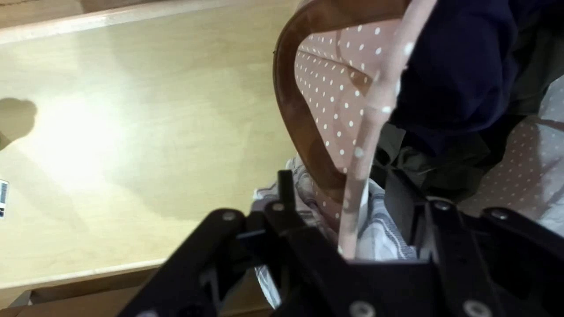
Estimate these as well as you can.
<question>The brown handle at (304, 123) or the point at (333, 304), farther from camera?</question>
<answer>brown handle at (304, 123)</answer>
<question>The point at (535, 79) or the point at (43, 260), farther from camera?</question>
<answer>point at (43, 260)</answer>
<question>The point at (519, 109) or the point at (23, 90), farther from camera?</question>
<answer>point at (23, 90)</answer>
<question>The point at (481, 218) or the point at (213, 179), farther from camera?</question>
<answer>point at (213, 179)</answer>
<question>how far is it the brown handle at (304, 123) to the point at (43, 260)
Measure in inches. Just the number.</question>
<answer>29.2</answer>
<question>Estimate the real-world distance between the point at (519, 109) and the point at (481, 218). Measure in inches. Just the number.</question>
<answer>14.0</answer>
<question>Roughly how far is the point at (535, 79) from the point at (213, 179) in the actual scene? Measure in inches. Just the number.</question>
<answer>20.2</answer>
